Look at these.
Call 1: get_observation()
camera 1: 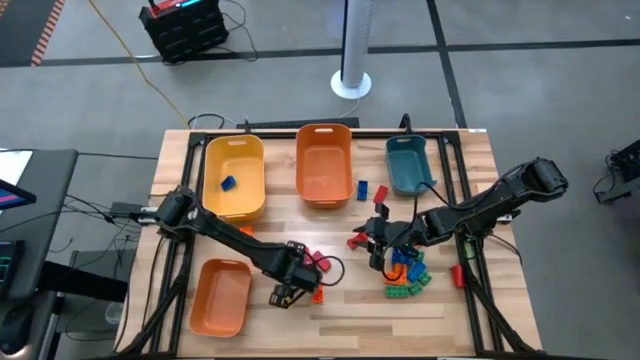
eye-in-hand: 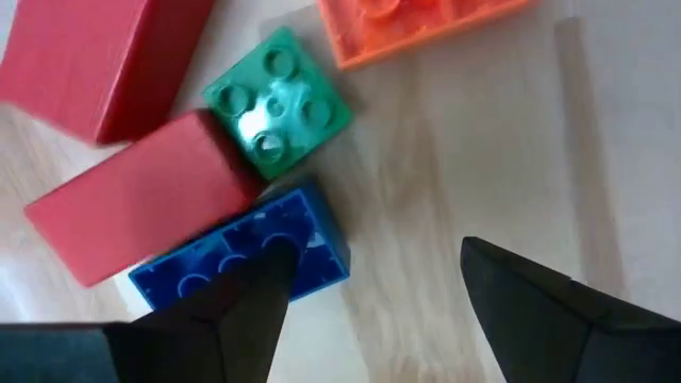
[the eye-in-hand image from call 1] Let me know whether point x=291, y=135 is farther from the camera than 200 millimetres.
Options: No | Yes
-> No
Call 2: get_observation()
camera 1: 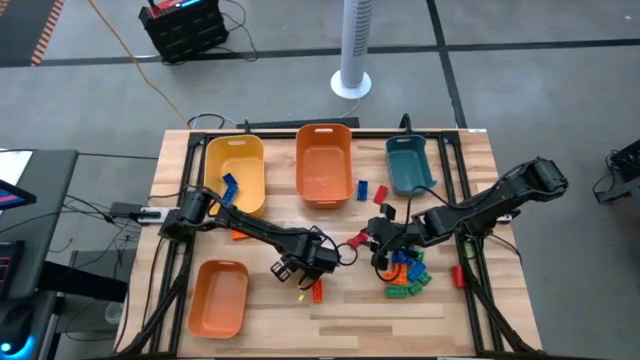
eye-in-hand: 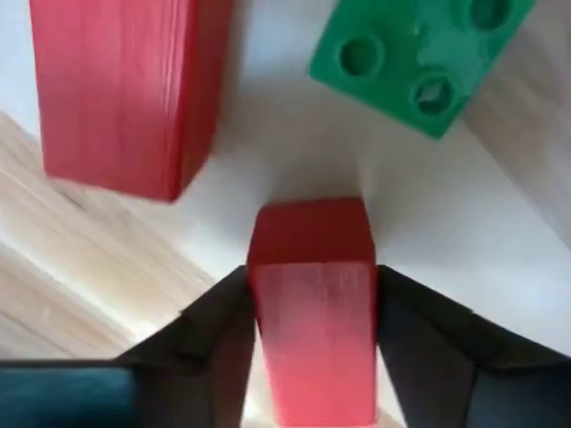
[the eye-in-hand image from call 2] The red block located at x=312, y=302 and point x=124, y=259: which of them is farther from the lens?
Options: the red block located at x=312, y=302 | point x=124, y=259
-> point x=124, y=259
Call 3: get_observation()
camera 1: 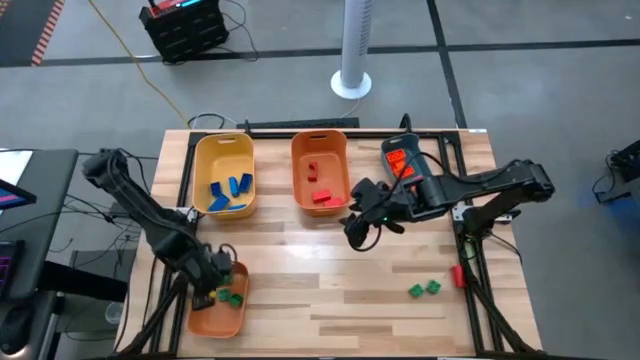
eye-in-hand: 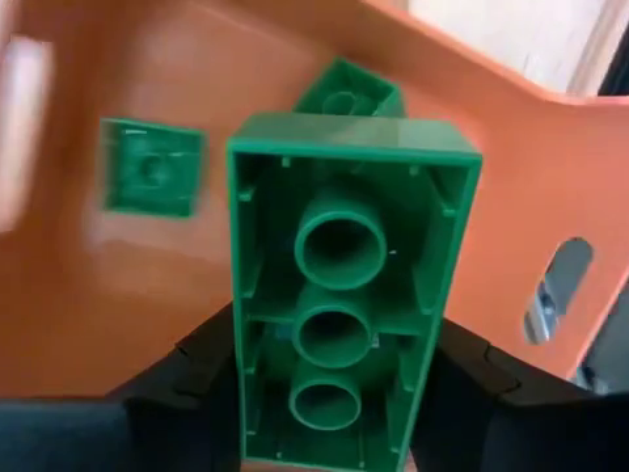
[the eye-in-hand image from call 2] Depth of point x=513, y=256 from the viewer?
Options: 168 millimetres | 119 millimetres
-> 119 millimetres
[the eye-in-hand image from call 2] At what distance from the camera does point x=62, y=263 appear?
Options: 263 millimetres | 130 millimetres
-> 130 millimetres
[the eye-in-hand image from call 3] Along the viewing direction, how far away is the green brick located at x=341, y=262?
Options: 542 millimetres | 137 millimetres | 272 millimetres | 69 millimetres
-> 69 millimetres
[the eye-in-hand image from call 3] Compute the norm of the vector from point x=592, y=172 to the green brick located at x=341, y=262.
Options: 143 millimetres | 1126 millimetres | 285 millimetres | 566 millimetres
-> 143 millimetres
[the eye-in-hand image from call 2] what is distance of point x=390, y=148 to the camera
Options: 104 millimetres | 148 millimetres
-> 104 millimetres
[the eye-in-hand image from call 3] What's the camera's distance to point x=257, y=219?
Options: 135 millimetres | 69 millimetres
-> 69 millimetres
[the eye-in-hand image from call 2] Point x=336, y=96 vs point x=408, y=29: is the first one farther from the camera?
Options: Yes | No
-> Yes
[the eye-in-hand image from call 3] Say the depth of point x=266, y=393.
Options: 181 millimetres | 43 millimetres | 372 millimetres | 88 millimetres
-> 88 millimetres
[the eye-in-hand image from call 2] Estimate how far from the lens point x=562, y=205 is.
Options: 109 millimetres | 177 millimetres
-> 109 millimetres
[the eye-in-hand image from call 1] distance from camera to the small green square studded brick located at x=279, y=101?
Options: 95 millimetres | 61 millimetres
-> 95 millimetres
